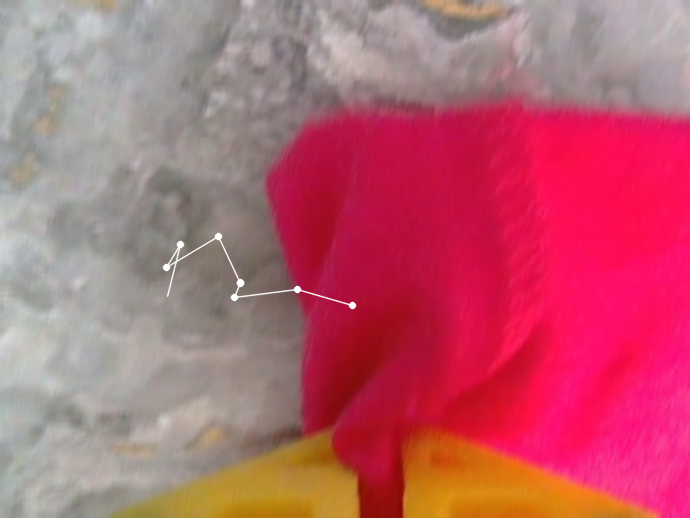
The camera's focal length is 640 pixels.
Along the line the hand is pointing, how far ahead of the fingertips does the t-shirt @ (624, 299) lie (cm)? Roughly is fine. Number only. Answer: 3
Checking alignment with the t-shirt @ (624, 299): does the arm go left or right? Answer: right
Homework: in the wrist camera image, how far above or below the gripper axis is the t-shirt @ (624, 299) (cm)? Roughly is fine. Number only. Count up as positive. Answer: 1
